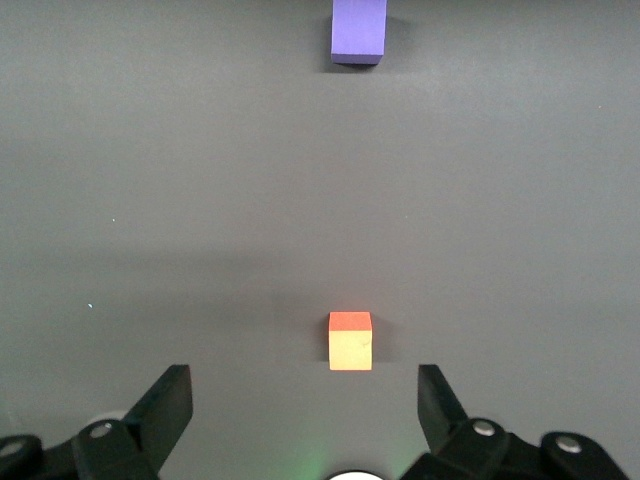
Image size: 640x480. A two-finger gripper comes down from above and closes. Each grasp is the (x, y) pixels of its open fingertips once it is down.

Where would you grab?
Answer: [[324, 339], [376, 339]]

